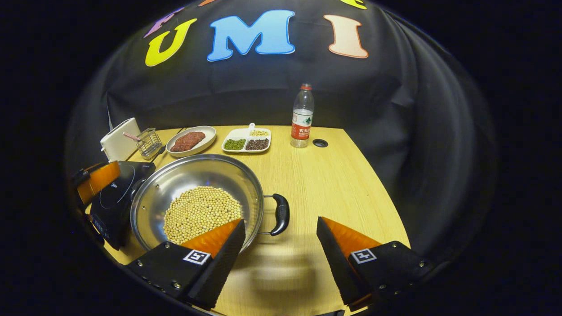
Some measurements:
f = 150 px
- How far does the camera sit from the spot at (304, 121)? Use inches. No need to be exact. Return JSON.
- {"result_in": 16}
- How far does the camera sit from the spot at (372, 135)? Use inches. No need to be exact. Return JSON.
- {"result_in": 23}
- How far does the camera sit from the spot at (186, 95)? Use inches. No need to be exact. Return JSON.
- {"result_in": 19}
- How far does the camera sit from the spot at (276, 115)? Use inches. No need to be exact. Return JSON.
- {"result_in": 22}
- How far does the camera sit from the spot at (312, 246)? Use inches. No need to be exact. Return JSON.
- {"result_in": 8}
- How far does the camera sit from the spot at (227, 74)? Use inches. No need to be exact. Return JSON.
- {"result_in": 18}
